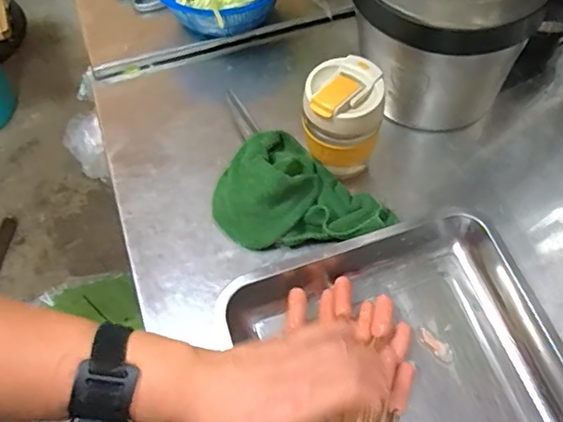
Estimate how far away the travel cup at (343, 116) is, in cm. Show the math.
Edge pixels: (344, 56), (344, 178)
Real size ≈ 13.1 cm
Size in the image = 178 - 56 = 122 px
Focal length ≈ 530 px
Distance = focal length · real size / size in the image = 530 · 13.1 / 122 = 56.9 cm
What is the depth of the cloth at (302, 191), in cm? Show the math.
Edge pixels: (212, 216), (396, 216)
Real size ≈ 19.4 cm
Size in the image = 396 - 212 = 184 px
Distance = focal length · real size / size in the image = 530 · 19.4 / 184 = 55.9 cm
